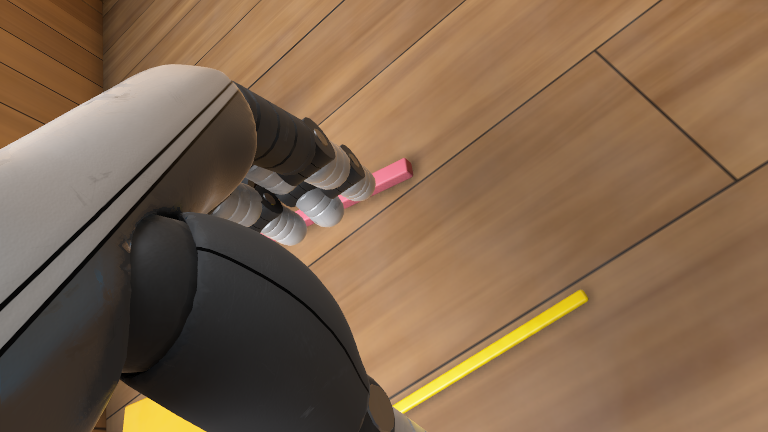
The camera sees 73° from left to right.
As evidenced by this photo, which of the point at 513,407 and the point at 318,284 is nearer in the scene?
the point at 318,284

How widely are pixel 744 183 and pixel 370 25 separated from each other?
13.76 inches

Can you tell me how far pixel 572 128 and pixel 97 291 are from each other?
1.033 feet

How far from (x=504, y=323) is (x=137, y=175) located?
0.255 meters

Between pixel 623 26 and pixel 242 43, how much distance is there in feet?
1.459

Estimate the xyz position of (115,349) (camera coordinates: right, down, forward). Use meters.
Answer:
(-0.045, 0.022, 0.086)

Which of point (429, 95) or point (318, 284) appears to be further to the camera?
point (429, 95)

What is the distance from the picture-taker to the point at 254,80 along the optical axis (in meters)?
0.582

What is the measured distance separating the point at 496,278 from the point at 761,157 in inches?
6.13

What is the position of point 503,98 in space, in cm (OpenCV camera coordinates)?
(8.8, -8.6, 37.9)

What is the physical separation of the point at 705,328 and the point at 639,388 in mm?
44

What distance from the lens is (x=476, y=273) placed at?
0.337 meters

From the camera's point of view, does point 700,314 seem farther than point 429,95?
No

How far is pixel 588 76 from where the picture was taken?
0.347 meters

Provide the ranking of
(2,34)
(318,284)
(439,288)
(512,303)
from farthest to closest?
(2,34), (439,288), (512,303), (318,284)

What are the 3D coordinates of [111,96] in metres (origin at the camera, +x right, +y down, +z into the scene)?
(-0.064, -0.028, 0.122)

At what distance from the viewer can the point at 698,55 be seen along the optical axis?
311 millimetres

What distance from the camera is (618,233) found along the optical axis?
0.975 feet

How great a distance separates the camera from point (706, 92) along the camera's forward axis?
0.300 metres

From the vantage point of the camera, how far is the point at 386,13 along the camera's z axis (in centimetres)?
49.5

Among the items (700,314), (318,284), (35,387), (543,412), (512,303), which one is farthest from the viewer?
(512,303)

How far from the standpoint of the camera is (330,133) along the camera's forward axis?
18.63 inches

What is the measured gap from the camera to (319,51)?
53.3 centimetres
